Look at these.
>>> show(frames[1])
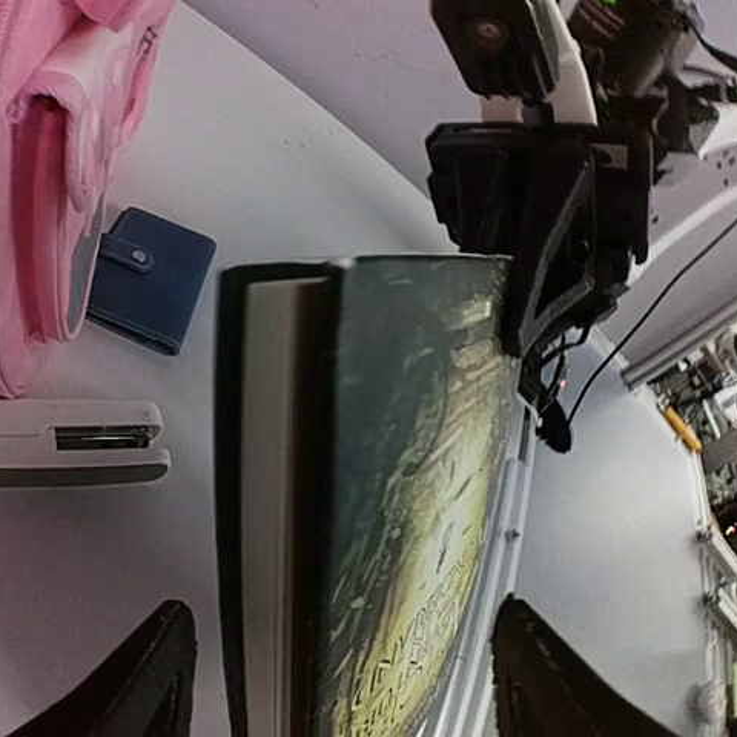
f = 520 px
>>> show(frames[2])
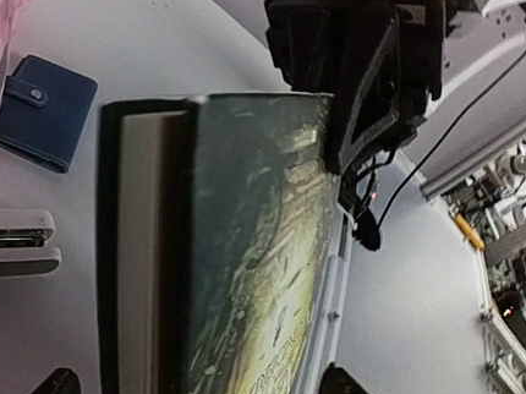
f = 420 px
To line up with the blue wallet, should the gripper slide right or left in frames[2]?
Left

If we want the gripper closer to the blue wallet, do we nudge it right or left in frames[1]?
Left

